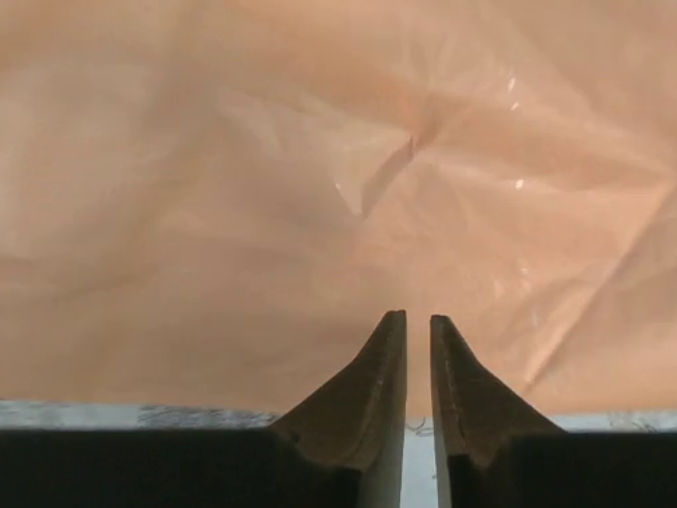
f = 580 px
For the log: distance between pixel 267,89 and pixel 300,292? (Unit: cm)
7.2

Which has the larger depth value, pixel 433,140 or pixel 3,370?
pixel 3,370

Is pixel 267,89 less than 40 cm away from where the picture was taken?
yes

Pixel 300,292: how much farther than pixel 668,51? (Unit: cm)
4.3

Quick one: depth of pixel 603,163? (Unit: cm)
18.3

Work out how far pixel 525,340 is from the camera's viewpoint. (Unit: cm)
20.2

